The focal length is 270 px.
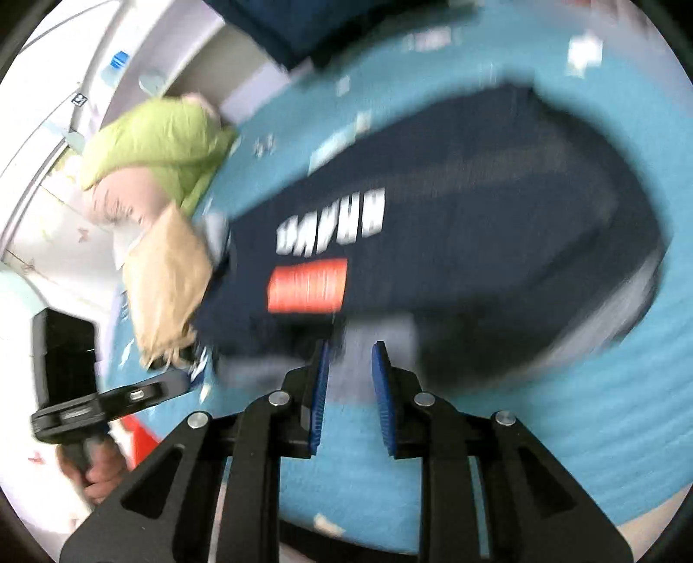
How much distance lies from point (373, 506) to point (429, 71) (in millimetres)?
687

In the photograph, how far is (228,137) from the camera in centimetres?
91.5

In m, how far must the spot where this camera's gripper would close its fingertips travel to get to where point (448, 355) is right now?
0.108

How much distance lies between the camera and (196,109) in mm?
716

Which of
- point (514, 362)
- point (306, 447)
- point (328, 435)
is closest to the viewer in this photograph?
point (306, 447)

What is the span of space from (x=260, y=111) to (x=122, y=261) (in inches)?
36.51

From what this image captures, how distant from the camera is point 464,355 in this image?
190 millimetres

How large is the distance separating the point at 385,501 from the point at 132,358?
38.89 inches

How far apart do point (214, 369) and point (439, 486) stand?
0.418 m

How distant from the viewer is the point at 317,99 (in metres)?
0.641

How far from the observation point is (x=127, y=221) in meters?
0.775

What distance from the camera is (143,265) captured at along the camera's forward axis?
1.368ft

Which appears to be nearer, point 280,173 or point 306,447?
point 306,447

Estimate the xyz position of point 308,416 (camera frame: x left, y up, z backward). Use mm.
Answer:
(12, -42, -76)

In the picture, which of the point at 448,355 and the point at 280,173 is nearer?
the point at 448,355

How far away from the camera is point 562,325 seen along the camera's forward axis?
14.9 centimetres

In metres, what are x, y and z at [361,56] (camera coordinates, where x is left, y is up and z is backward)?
(-0.051, 0.750, -0.648)

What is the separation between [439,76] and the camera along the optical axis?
0.374m

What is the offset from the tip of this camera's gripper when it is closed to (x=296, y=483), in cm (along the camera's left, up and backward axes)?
(5.5, -18.0, -9.4)

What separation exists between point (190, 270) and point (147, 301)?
106 millimetres

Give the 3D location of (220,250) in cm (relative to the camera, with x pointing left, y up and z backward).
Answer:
(25.9, 6.6, -50.2)

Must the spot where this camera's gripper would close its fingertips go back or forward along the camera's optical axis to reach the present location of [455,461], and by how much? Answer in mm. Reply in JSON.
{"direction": "back", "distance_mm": 77}

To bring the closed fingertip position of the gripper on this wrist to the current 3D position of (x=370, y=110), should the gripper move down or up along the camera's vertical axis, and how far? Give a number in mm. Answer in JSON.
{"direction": "up", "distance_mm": 375}

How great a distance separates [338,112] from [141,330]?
61.5 centimetres

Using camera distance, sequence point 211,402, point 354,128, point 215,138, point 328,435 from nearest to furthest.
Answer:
point 328,435, point 211,402, point 354,128, point 215,138

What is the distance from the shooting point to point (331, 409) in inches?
9.45
